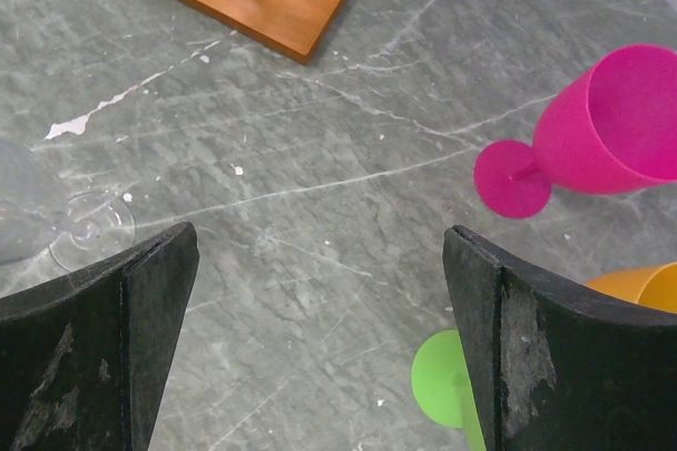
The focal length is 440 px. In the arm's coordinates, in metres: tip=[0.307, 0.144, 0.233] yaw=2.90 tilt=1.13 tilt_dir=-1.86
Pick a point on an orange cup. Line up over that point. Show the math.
Orange cup: at (660, 281)
Where the gripper would land: (308, 267)
Gap right in the picture: about 0.193 m
Gap up in the picture: about -0.014 m
Picture right, in the arm's axes = (cos(yaw), sin(yaw)) = (cos(2.90), sin(2.90)) = (-0.971, 0.239)
Picture up, in the arm's axes = (-sin(yaw), cos(yaw)) = (-0.239, -0.971)
Move = gap right * picture right + gap up * picture up = 0.193 * (-0.971, 0.239) + (-0.014) * (-0.239, -0.971) = (-0.184, 0.060) m
Goal = tip + move = (0.307, 0.144) + (-0.184, 0.060) = (0.123, 0.204) m
Distance to move = sqrt((-0.184)^2 + 0.060^2) = 0.194 m
Lined up before the move (within 0.02 m)? 0.194 >= 0.02, so no
